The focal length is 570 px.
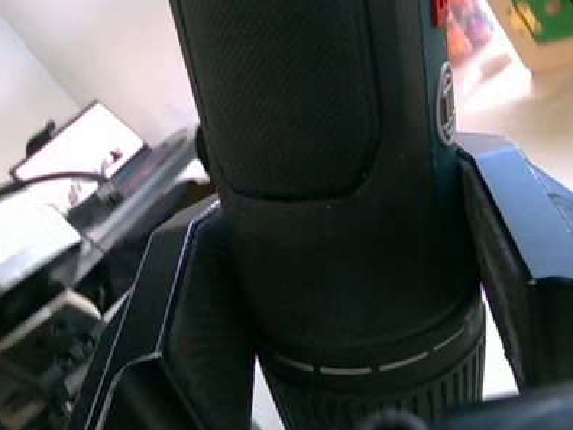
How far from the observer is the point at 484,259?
0.248 feet

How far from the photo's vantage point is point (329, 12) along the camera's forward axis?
0.191 ft

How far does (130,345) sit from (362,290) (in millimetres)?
29

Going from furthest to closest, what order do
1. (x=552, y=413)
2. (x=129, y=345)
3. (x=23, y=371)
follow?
1. (x=23, y=371)
2. (x=129, y=345)
3. (x=552, y=413)

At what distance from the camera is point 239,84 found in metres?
0.064

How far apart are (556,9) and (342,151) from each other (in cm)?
46.5

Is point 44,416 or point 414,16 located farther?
point 44,416

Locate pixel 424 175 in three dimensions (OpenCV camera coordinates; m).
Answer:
(0.017, -0.005, 0.069)

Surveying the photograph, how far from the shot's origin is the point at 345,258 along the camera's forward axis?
73mm

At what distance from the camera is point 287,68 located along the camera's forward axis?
0.201 feet

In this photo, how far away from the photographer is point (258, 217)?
0.241 ft

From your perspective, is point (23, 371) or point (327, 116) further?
point (23, 371)

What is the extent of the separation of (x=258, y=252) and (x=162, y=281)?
0.013 metres

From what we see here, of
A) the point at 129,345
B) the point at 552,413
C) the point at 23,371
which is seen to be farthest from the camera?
the point at 23,371

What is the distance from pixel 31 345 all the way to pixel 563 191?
0.249 meters

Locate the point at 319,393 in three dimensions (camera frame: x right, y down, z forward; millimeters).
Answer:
(5, 26, 85)

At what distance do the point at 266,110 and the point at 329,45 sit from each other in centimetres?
1.0

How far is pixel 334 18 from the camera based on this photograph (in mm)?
58

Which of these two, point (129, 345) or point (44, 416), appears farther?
point (44, 416)

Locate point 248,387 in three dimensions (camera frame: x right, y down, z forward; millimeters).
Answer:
(-5, 24, 83)

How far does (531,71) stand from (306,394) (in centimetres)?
51.4

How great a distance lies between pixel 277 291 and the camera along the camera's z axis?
0.258ft

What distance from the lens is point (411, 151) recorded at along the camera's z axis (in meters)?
0.067
